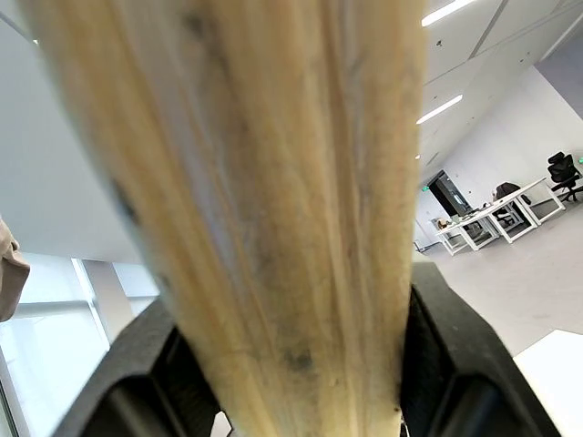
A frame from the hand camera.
Question: Work out how far the spot at (265,134) is from the camera's viewpoint. (in millimeters) Digits only.
Answer: 41

Question: Work out how far the spot at (206,370) is from the camera's viewpoint. (in millimeters) Digits only.
Answer: 61

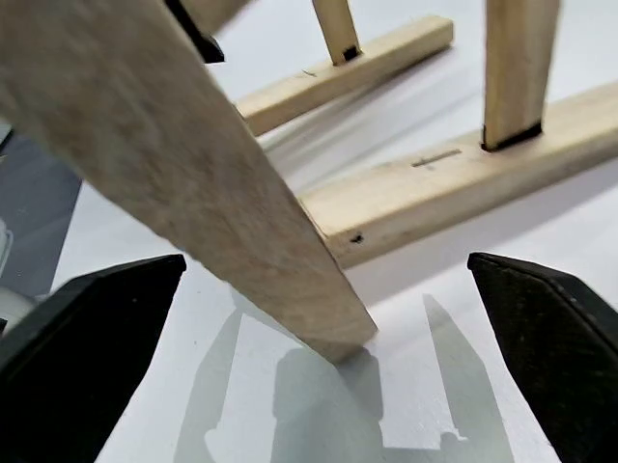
Question: Work out how far the spot at (418,313) is from the camera's viewpoint. (in millimeters) Digits only.
Answer: 128

Question: Work out how far the spot at (519,304) is from the camera's viewpoint. (in millimeters) Digits only.
Answer: 74

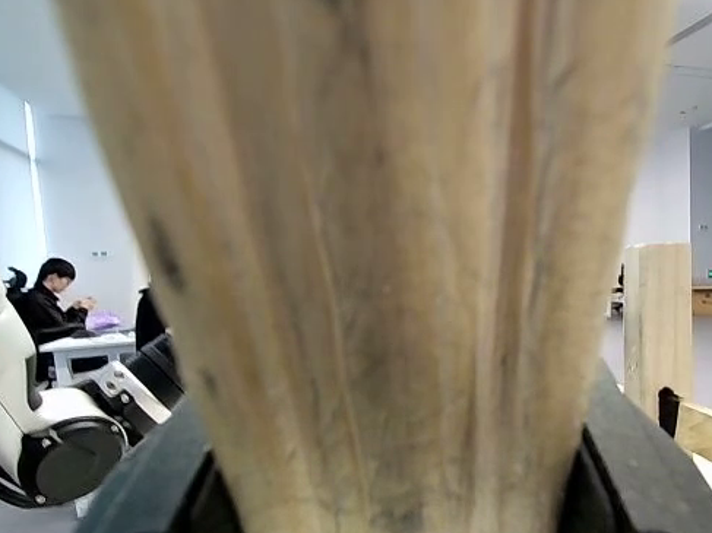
Question: Work out how far the spot at (550,86) is from the camera's viewpoint. (in millimeters) Digits only.
Answer: 42

Question: Work out how far the spot at (224,472) is from the camera's viewpoint. (in millimeters) Digits only.
Answer: 59

